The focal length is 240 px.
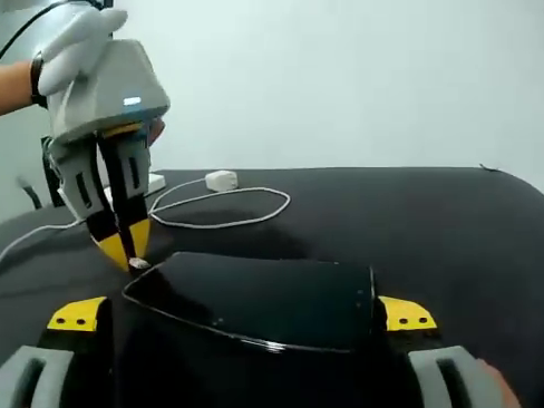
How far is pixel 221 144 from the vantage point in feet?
2.11

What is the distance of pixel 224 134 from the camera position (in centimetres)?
62.5

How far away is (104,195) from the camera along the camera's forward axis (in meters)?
0.15

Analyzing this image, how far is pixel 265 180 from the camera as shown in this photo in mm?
464

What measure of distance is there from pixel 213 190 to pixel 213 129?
11.64 inches

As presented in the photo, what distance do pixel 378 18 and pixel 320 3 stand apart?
132mm

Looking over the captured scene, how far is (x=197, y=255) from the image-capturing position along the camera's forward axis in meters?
0.19

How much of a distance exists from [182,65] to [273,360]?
2.576ft

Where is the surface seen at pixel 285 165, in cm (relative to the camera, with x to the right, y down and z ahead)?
(3.4, -9.2, 56.3)

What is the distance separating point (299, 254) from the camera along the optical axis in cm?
18.7

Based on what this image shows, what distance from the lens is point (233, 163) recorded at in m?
0.64

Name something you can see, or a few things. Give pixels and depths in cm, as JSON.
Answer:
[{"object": "phone", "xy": [246, 316], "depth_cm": 11.7}, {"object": "white charger", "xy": [221, 182], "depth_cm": 41.3}]

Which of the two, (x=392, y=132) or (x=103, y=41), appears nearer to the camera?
(x=103, y=41)

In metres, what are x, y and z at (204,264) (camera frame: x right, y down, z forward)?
(-0.051, 0.047, 0.172)

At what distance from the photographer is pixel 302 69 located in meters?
0.46

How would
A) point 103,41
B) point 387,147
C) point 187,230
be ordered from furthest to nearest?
point 387,147 > point 187,230 > point 103,41

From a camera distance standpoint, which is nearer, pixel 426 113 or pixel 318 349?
pixel 318 349

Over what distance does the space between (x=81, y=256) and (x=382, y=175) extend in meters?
0.47
